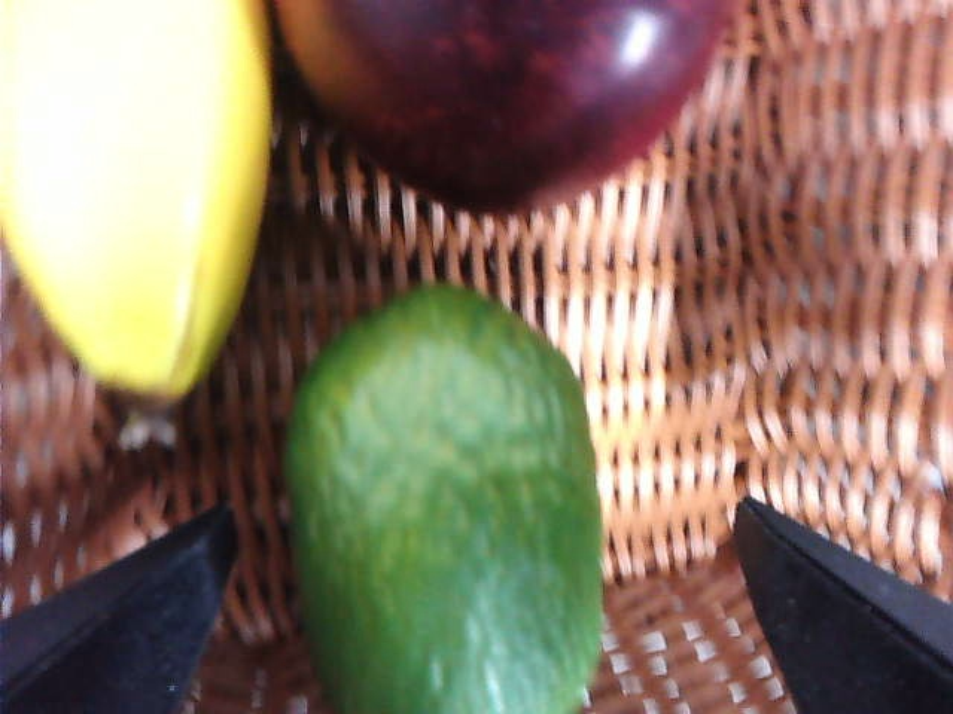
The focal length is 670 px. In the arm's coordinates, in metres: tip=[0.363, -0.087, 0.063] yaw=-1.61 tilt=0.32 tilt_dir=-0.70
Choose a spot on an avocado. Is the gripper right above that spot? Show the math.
Avocado: pixel (444, 507)
Spot straight below the gripper: (493, 519)
Offset right in the image: about -0.011 m
Offset up in the image: about 0.010 m
Image right, in the arm's axes = (cos(yaw), sin(yaw)) = (cos(-1.61), sin(-1.61)) = (-0.039, -0.999)
Image up, in the arm's axes = (-sin(yaw), cos(yaw)) = (0.999, -0.039)
Move = offset right * image right + offset up * image up = -0.011 * (-0.039, -0.999) + 0.010 * (0.999, -0.039) = (0.010, 0.011) m
Target = tip + move = (0.363, -0.087) + (0.010, 0.011) = (0.373, -0.076) m
Distance to move = sqrt(0.010^2 + 0.011^2) = 0.015 m
Lined up (within 0.02 m)? 0.015 < 0.02, so yes
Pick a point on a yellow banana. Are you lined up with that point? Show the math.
Yellow banana: pixel (136, 179)
Spot straight below the gripper: (493, 519)
Offset right in the image: about -0.054 m
Offset up in the image: about 0.059 m
Image right, in the arm's axes = (cos(yaw), sin(yaw)) = (cos(-1.61), sin(-1.61)) = (-0.039, -0.999)
Image up, in the arm's axes = (-sin(yaw), cos(yaw)) = (0.999, -0.039)
Move = offset right * image right + offset up * image up = -0.054 * (-0.039, -0.999) + 0.059 * (0.999, -0.039) = (0.061, 0.052) m
Target = tip + move = (0.363, -0.087) + (0.061, 0.052) = (0.424, -0.035) m
Distance to move = sqrt(0.061^2 + 0.052^2) = 0.080 m
Lined up (within 0.02 m)? 0.080 >= 0.02, so no
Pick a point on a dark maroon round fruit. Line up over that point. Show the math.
Dark maroon round fruit: pixel (499, 82)
Spot straight below the gripper: (493, 519)
Offset right in the image: about -0.005 m
Offset up in the image: about 0.069 m
Image right, in the arm's axes = (cos(yaw), sin(yaw)) = (cos(-1.61), sin(-1.61)) = (-0.039, -0.999)
Image up, in the arm's axes = (-sin(yaw), cos(yaw)) = (0.999, -0.039)
Move = offset right * image right + offset up * image up = -0.005 * (-0.039, -0.999) + 0.069 * (0.999, -0.039) = (0.069, 0.002) m
Target = tip + move = (0.363, -0.087) + (0.069, 0.002) = (0.432, -0.085) m
Distance to move = sqrt(0.069^2 + 0.002^2) = 0.069 m
Lined up already (within 0.02 m)? 0.069 >= 0.02, so no
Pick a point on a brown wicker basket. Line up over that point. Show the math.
Brown wicker basket: pixel (700, 374)
Spot straight below the gripper: (493, 519)
Offset right in the image: about 0.056 m
Offset up in the image: about 0.021 m
Image right, in the arm's axes = (cos(yaw), sin(yaw)) = (cos(-1.61), sin(-1.61)) = (-0.039, -0.999)
Image up, in the arm's axes = (-sin(yaw), cos(yaw)) = (0.999, -0.039)
Move = offset right * image right + offset up * image up = 0.056 * (-0.039, -0.999) + 0.021 * (0.999, -0.039) = (0.019, -0.057) m
Target = tip + move = (0.363, -0.087) + (0.019, -0.057) = (0.382, -0.144) m
Distance to move = sqrt(0.019^2 + (-0.057)^2) = 0.060 m
Lined up already (within 0.02 m)? 0.060 >= 0.02, so no
